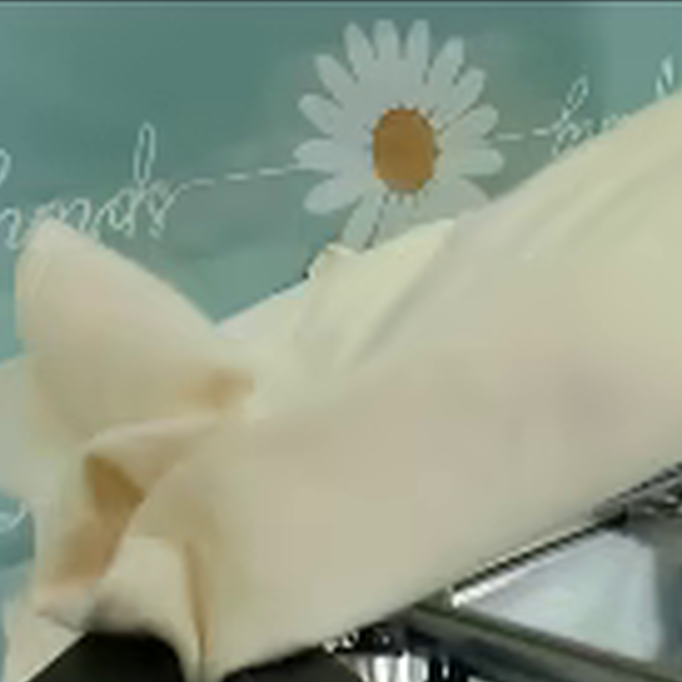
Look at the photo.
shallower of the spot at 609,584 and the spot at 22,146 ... The spot at 22,146
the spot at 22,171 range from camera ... 17.8 inches
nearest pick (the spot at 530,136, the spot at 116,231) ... The spot at 116,231
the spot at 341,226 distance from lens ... 21.3 inches
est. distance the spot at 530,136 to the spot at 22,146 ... 10.4 inches
